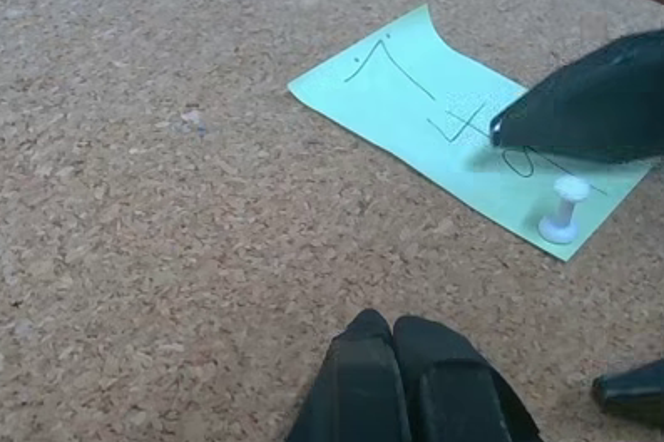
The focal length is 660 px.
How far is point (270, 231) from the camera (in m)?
0.12
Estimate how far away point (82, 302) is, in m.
0.11
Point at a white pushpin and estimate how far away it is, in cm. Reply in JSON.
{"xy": [557, 228], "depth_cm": 13.1}
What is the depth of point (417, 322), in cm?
10.2
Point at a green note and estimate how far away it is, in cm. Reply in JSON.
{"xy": [408, 94], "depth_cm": 15.9}
